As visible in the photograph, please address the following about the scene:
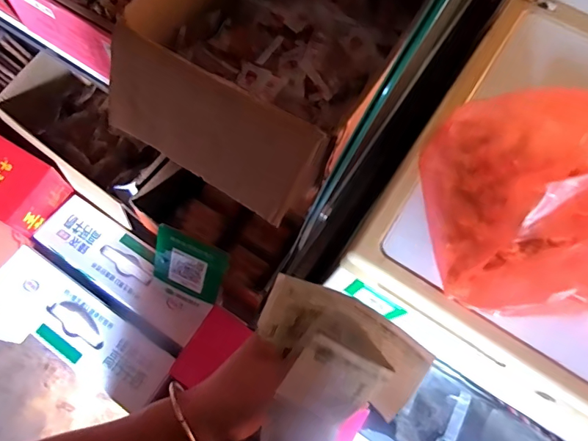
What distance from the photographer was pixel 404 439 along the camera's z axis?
2.217 feet

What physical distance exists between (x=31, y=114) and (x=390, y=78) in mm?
776

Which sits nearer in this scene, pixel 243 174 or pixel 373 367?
pixel 373 367

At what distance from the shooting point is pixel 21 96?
0.789m

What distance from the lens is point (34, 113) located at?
2.696ft

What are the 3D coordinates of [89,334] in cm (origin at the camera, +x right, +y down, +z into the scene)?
(-34.6, 19.3, 70.0)

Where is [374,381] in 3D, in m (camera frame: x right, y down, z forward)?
(0.056, 0.117, 0.327)

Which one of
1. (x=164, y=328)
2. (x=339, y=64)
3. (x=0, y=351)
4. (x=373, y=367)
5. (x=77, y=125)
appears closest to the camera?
(x=373, y=367)

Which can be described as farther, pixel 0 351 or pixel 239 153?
pixel 0 351

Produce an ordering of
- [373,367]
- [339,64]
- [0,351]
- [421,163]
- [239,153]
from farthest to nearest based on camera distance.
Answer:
1. [0,351]
2. [421,163]
3. [339,64]
4. [239,153]
5. [373,367]

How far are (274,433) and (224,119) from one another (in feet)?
0.951

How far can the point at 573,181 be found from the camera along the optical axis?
0.372 m

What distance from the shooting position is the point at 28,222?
2.445 ft

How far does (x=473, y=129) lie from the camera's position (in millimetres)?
538

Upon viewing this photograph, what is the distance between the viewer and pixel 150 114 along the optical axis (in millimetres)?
443

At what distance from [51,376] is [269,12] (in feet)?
4.651

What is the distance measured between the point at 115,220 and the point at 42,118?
0.927ft

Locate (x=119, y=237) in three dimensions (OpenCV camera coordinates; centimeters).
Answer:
(-32.7, 3.1, 77.9)

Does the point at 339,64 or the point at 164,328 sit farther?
the point at 164,328

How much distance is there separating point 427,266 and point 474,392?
0.953 ft

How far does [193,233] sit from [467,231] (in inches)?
19.15

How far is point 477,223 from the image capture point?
1.669 feet

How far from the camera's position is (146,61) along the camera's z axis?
40.7 cm
